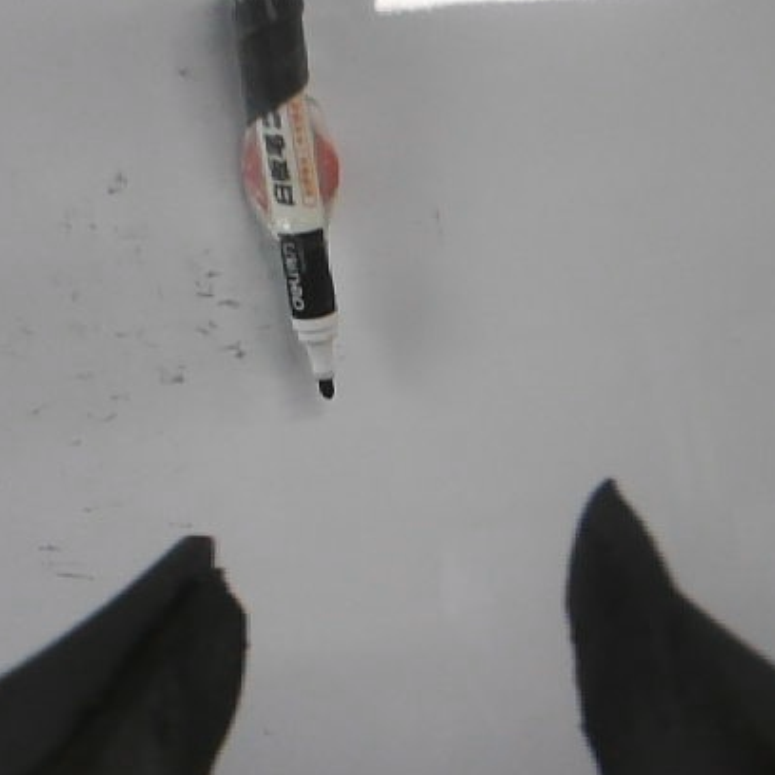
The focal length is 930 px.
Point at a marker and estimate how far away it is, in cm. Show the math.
Pixel: (289, 166)
Opposite edges: (248, 190), (337, 181)
Size in pixels = √((337 − 248)² + (190 − 181)²) = 89 px
Actual size ≈ 2.7 cm
Depth = focal length × actual size / size in pixels = 930 × 2.7 / 89 = 28.2 cm
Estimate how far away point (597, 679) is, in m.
0.113
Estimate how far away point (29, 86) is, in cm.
28.1
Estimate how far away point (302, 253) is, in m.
0.281
